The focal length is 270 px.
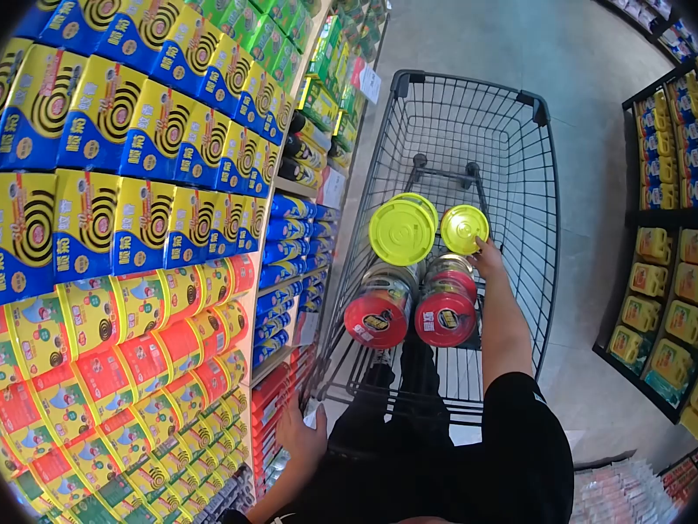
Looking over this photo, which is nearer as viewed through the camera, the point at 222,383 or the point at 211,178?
the point at 211,178

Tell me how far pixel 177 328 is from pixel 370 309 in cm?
40.8

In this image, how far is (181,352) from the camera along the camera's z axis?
1.442ft

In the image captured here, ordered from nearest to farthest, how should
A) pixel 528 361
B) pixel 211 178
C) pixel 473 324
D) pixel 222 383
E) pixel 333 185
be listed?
pixel 528 361
pixel 211 178
pixel 473 324
pixel 222 383
pixel 333 185

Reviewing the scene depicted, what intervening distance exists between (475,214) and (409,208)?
0.271 meters

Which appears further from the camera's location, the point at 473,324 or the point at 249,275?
the point at 249,275

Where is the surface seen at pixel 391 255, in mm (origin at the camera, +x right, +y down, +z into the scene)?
(91, -15, 568)

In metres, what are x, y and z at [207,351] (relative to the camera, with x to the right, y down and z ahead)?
(-0.321, 0.200, 0.521)

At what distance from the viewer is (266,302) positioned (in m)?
0.723

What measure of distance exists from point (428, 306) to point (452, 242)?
9.97 inches

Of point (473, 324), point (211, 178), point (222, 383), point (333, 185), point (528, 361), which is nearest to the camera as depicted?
point (528, 361)

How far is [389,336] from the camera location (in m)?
0.546

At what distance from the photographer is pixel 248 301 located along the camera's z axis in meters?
0.670

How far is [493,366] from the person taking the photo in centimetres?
35.9

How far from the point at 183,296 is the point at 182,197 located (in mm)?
182

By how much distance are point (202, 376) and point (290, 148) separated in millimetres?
612

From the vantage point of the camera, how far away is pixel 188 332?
47.8 cm

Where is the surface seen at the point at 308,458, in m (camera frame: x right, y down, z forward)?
(-0.074, 0.355, 0.386)

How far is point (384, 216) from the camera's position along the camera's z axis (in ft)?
1.798

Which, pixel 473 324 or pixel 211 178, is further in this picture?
pixel 473 324

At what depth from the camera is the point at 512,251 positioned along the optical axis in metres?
0.632

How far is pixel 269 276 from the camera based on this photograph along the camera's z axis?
2.336 feet

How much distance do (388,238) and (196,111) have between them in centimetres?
44.1
